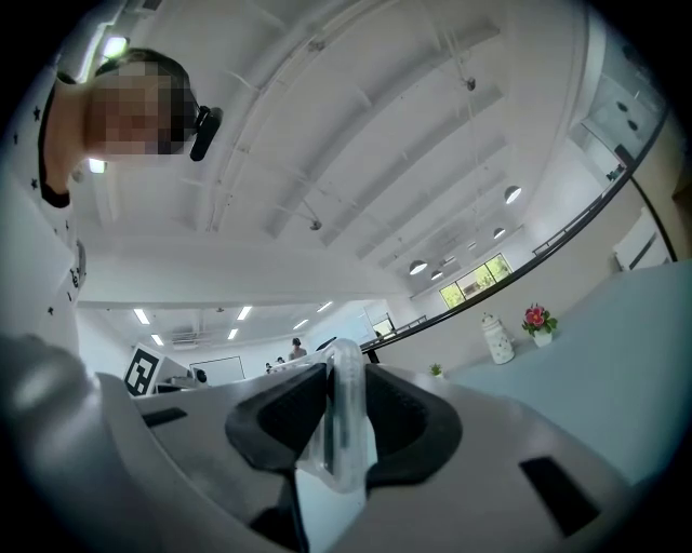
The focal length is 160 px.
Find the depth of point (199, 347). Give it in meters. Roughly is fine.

about 4.2 m

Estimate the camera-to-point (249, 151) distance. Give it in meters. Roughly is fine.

about 1.4 m

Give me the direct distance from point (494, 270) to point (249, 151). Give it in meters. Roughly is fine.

about 7.7 m

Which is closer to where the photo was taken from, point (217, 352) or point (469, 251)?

point (217, 352)

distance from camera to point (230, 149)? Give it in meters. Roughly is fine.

about 1.3 m

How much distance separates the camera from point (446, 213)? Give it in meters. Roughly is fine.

about 4.5 m

